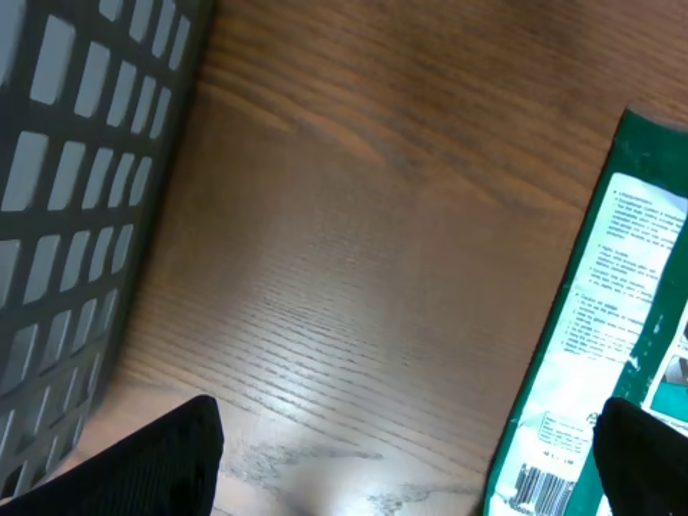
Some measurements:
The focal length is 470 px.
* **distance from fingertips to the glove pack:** 25.9 cm
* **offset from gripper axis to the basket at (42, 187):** left by 12.4 cm and up by 2.5 cm
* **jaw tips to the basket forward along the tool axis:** 8.2 cm
